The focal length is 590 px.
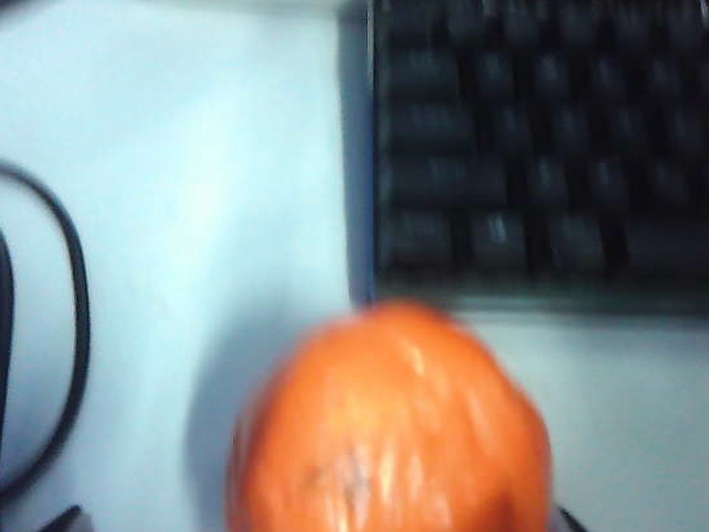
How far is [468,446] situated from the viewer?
0.114m

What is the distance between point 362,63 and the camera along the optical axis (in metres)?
0.245

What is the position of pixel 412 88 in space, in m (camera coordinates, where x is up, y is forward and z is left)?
(0.058, 0.195, -0.019)

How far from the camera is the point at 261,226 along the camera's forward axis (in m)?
0.211

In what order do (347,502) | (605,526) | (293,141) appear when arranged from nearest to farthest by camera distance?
(347,502) → (605,526) → (293,141)

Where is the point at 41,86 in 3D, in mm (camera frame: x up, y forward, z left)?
(68, 231, 119)

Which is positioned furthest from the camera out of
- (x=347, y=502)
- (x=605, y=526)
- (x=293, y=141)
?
(x=293, y=141)

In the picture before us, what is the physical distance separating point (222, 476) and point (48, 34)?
0.188 meters

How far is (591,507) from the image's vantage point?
0.176 metres

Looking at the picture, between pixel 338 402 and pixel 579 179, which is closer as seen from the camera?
pixel 338 402

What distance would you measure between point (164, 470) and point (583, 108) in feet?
0.567

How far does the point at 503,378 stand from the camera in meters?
0.126

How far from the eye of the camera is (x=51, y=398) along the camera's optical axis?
0.595 feet

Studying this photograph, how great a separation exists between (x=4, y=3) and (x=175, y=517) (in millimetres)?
216

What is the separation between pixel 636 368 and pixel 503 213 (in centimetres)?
7.2

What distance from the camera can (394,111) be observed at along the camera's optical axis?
19.3cm

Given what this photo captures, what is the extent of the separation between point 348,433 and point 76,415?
106mm

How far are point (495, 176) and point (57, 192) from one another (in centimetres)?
15.0

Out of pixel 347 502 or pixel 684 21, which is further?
pixel 684 21

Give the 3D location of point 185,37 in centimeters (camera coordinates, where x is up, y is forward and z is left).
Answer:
(9.3, 24.6, 6.8)

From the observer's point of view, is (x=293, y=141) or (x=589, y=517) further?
(x=293, y=141)

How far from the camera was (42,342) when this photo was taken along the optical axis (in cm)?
18.8

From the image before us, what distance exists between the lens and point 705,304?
0.615 feet
